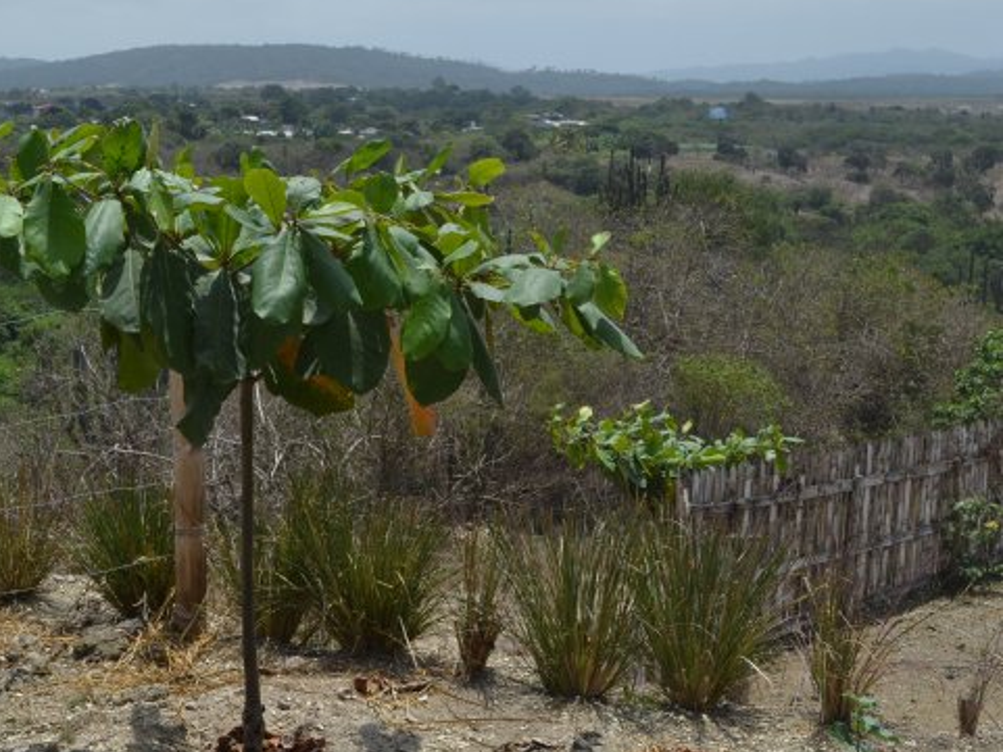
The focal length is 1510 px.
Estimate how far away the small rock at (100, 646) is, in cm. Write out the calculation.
Opposite edges: (73, 645), (128, 645)
Physical span ≈ 20.0 cm
Apparent span = 128 − 73 = 55 px
Depth = focal length × physical span / apparent span = 1510 × 20.0 / 55 = 549.1 cm
